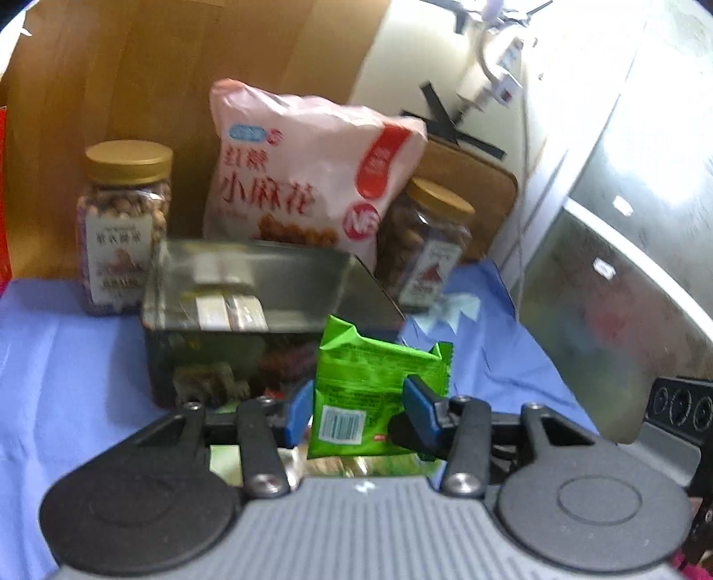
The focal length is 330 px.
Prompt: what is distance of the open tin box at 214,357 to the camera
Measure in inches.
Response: ~8 inches.

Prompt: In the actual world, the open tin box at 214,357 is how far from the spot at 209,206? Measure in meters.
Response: ~0.18 meters.

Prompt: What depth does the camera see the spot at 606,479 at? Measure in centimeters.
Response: ~5 centimeters.

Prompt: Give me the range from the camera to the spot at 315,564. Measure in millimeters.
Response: ~40 millimeters.

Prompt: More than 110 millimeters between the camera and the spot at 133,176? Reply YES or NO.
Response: YES.

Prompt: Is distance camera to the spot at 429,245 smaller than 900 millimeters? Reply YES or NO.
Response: YES.

